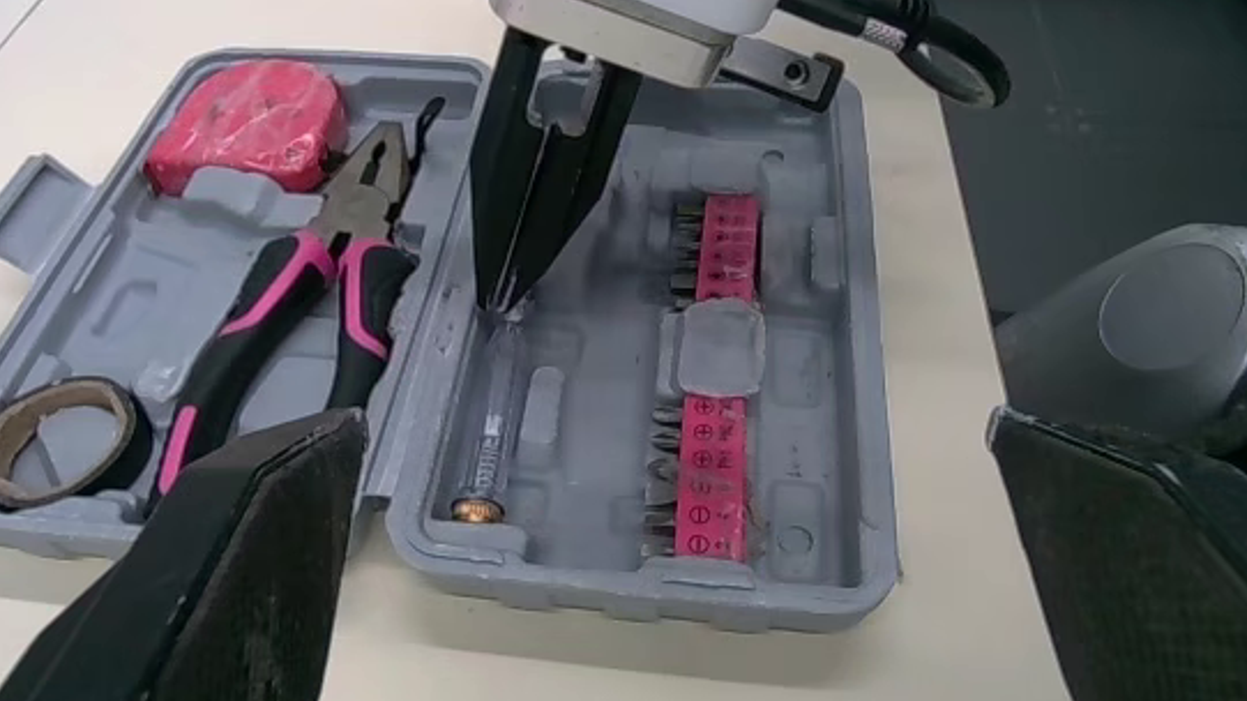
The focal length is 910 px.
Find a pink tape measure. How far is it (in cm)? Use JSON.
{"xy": [240, 125], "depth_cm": 31.7}
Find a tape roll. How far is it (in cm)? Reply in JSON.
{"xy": [56, 441], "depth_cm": 25.2}
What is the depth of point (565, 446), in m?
0.243
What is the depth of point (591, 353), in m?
0.261
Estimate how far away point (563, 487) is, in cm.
23.5
